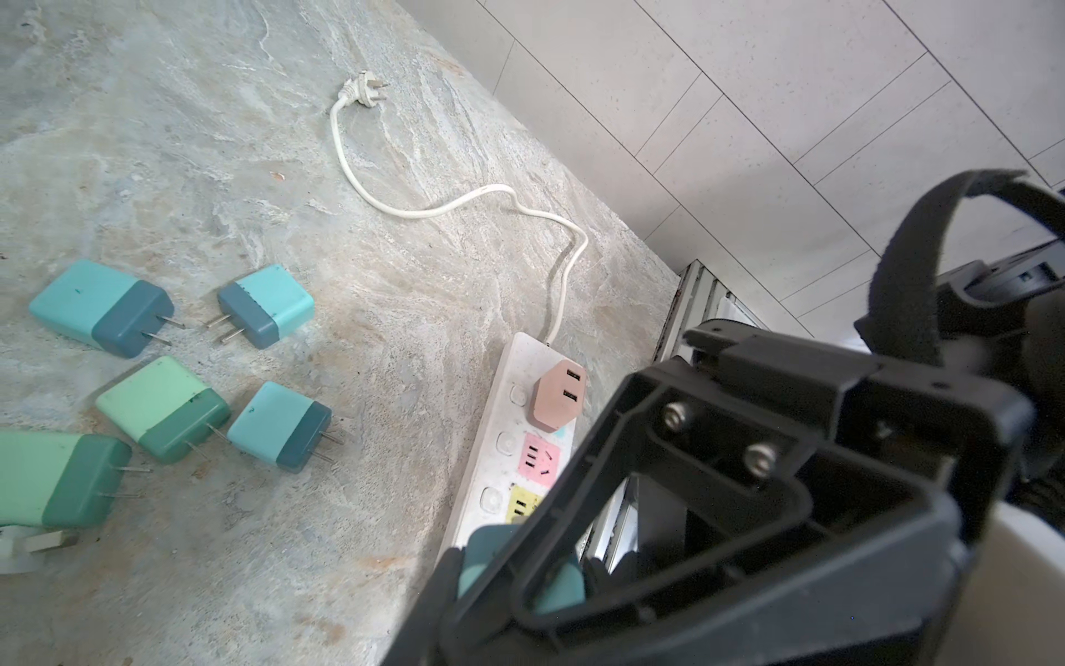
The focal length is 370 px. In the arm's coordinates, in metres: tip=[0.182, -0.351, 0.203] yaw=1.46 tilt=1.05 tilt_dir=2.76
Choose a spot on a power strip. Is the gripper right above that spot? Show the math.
Power strip: pixel (500, 417)
Going straight down, the gripper lands at: (511, 570)
Error right in the picture ≈ 0.069 m (as if seen from straight overhead; perspective puts the point's pixel left of the landing spot)
Error up in the picture ≈ 0.108 m
Picture right, in the arm's axes = (cos(yaw), sin(yaw)) = (cos(1.46), sin(1.46)) = (0.111, 0.994)
Picture up, in the arm's axes = (-sin(yaw), cos(yaw)) = (-0.994, 0.111)
Move = error right × picture right + error up × picture up = 0.069 × (0.111, 0.994) + 0.108 × (-0.994, 0.111) = (-0.100, 0.081) m
New position = tip + move = (0.182, -0.351) + (-0.100, 0.081) = (0.082, -0.270) m
Distance to move = √((-0.100)² + 0.081²) = 0.129 m
Lined up (within 0.02 m)? 0.129 ≥ 0.02, so no
